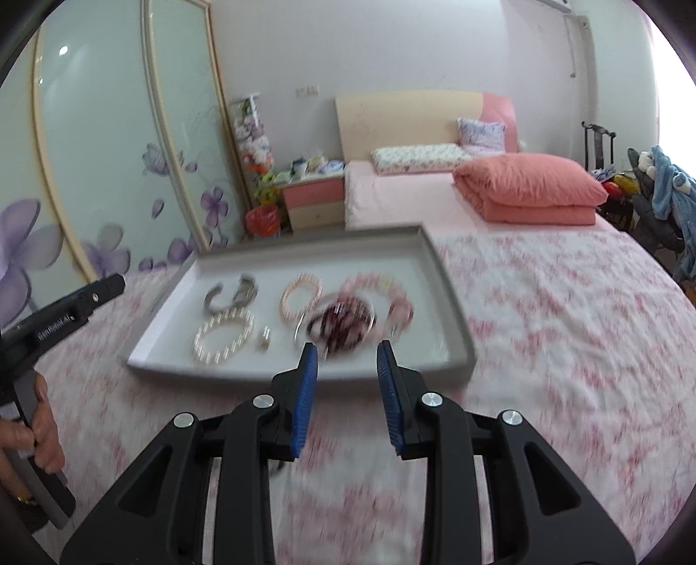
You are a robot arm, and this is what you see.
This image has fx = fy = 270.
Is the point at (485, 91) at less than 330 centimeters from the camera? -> Yes
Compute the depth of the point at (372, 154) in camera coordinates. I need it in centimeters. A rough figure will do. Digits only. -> 187
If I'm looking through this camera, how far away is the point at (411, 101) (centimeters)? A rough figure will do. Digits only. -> 166
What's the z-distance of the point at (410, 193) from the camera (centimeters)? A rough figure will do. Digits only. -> 132
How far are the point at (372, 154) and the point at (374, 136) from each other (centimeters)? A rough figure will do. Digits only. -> 15
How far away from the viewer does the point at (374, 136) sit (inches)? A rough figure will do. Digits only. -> 72
